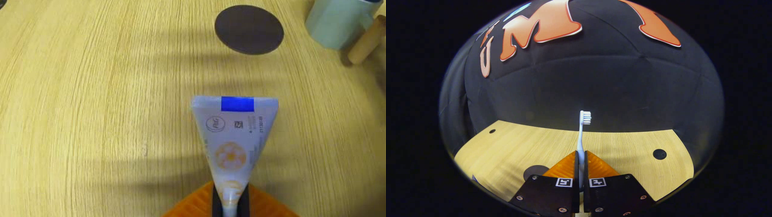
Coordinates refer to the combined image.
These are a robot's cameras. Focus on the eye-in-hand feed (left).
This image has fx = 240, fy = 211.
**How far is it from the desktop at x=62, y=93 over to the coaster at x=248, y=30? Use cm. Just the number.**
29.7

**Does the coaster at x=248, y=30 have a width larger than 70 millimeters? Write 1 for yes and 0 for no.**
1

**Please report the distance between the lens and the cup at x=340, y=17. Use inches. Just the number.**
12.4

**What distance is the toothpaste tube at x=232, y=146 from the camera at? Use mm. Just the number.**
129

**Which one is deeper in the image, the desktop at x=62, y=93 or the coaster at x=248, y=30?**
coaster

